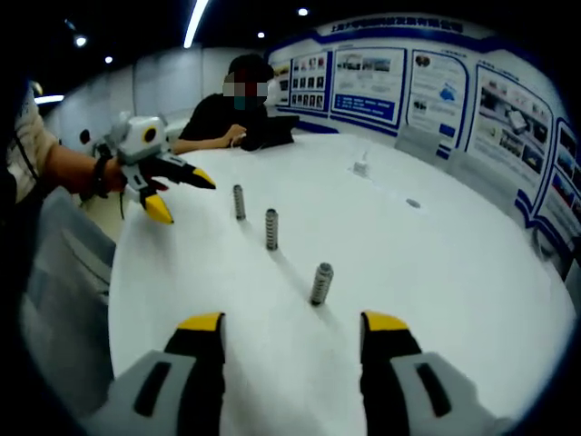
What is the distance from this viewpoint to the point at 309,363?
5.35 inches

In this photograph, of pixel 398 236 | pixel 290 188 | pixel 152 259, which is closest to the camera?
pixel 152 259

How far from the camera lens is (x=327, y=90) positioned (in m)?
2.399

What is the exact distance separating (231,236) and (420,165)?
2.736 feet

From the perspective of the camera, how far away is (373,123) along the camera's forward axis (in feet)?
6.671

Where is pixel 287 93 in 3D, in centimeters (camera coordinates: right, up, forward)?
(-13.5, 264.6, 321.1)

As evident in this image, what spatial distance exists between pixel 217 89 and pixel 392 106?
12.124ft

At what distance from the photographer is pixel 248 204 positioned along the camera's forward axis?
13.43 inches

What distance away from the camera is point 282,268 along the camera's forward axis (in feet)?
0.745

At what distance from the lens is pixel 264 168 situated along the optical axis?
490 mm

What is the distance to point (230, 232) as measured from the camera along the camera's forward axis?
0.901 feet

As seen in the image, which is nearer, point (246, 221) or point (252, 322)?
point (252, 322)

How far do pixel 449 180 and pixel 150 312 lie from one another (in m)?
1.000

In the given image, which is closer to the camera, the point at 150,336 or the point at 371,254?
the point at 150,336

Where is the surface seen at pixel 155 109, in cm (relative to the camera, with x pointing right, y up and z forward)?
(-293.9, 243.6, 270.6)

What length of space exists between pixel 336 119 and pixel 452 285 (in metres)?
2.878

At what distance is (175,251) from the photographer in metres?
0.235

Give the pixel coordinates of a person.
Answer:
(232, 113)
